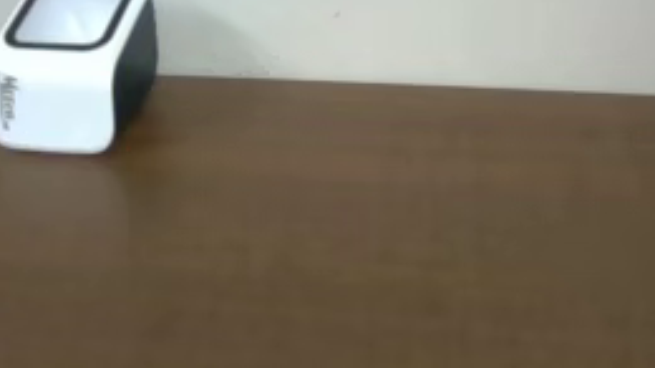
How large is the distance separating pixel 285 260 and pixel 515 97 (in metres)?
0.27

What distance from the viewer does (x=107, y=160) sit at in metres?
0.53

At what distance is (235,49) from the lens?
635mm

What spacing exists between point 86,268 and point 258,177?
0.13 metres

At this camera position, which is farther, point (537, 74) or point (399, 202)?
point (537, 74)

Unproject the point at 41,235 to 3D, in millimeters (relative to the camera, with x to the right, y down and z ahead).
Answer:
(-158, 28, 450)

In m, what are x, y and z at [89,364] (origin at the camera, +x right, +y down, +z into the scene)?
(-0.105, 0.079, 0.359)

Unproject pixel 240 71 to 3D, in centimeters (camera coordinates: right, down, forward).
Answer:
(-6.8, -8.8, 64.5)

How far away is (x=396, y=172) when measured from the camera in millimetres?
508

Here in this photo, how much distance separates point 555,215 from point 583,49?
190mm

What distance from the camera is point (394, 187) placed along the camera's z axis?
492mm

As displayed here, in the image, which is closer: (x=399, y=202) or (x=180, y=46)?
(x=399, y=202)

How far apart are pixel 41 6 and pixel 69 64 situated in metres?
0.07

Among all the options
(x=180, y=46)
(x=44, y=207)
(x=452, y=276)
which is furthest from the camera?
(x=180, y=46)

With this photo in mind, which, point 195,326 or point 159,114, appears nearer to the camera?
point 195,326

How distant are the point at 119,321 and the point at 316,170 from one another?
17.2 cm

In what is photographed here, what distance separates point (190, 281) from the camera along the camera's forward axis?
41.1 cm

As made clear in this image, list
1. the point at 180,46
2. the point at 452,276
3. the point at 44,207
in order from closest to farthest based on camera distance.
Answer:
the point at 452,276
the point at 44,207
the point at 180,46

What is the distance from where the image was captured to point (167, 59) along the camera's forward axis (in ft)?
2.12

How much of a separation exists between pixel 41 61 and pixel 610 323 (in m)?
0.37

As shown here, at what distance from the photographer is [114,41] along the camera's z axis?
20.58 inches

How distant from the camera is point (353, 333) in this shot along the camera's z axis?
14.74 inches

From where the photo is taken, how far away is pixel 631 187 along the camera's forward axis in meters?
0.49
